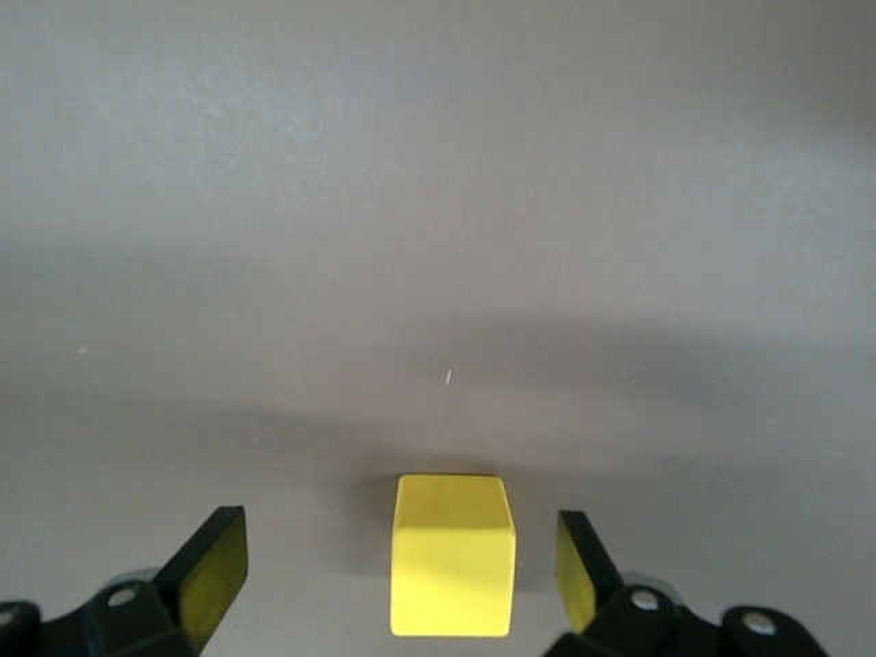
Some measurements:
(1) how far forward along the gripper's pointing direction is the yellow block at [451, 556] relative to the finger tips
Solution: 42 mm in the pointing direction.
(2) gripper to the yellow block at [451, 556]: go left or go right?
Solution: Should be right.
